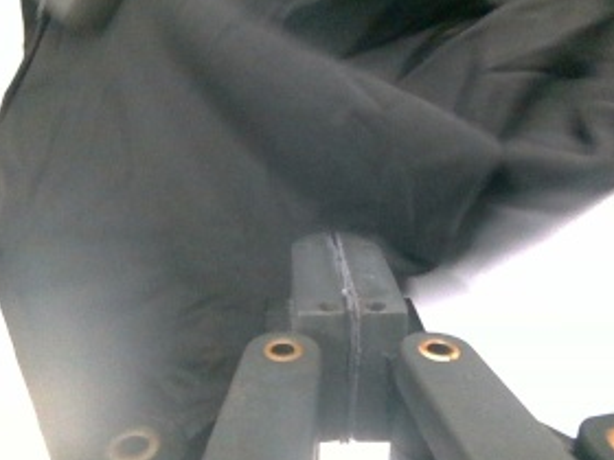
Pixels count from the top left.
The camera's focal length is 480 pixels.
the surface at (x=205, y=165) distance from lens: 16 centimeters
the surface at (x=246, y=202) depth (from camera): 15 centimeters
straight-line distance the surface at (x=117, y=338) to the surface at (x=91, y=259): 3 centimeters
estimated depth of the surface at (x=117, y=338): 14 centimeters
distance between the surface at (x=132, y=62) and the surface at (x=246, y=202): 8 centimeters
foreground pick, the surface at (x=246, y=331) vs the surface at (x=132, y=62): The surface at (x=246, y=331)
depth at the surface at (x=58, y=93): 18 centimeters
